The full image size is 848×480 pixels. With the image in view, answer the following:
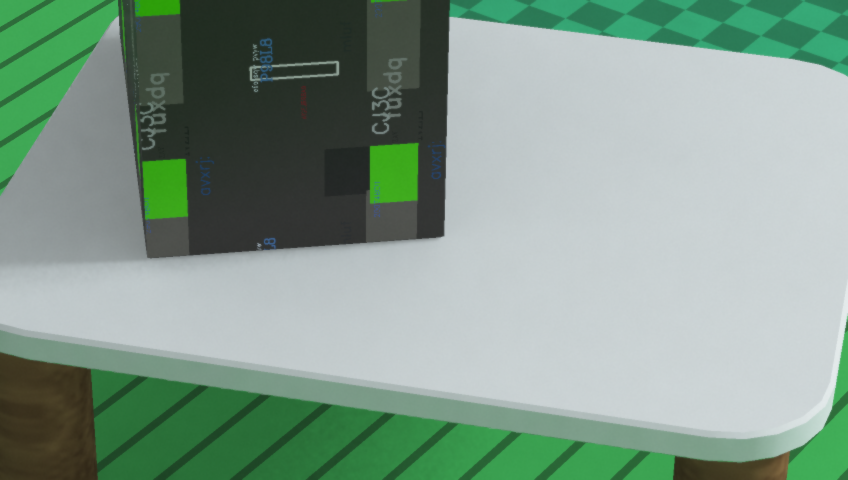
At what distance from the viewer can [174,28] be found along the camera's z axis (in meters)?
0.600

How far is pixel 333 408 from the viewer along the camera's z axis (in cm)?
70.5

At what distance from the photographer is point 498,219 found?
64.9cm

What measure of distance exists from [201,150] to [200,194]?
1.2cm

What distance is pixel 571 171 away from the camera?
2.186 feet

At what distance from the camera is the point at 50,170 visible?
663 millimetres

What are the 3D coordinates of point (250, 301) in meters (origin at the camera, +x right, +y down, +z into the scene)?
(-0.038, 0.014, 0.620)

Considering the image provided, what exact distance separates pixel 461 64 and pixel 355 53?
0.099 metres

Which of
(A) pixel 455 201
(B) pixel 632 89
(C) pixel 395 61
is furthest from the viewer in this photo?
(B) pixel 632 89

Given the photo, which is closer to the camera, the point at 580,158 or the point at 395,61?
the point at 395,61

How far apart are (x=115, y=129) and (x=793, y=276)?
0.553 ft

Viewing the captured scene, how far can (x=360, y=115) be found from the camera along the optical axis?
620mm

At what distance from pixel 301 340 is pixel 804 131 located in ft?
0.488

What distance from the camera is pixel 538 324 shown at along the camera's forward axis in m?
0.615

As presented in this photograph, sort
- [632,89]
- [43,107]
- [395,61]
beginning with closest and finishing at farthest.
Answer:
[395,61] → [632,89] → [43,107]

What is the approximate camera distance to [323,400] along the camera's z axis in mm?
601

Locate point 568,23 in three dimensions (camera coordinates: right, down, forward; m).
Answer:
(0.141, -0.212, 2.739)

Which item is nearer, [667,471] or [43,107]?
[667,471]

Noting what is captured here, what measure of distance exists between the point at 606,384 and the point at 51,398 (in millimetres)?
126

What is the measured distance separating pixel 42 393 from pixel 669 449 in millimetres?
142

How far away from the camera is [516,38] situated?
0.718m

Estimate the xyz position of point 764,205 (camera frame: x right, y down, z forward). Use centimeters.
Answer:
(8.0, -0.8, 65.5)
